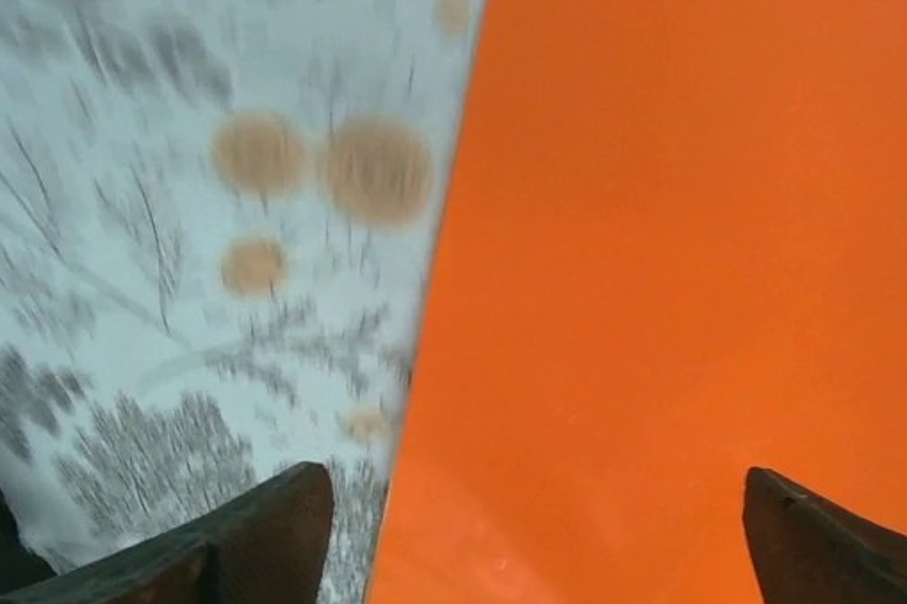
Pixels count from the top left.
Tool tip moves 19 centimeters along its heading. Still short of the paper seen at (x=733, y=319) afterwards?
=> No.
Does the direction the gripper faces take it within 5 centimeters of the paper seen at (x=733, y=319)?
=> No.
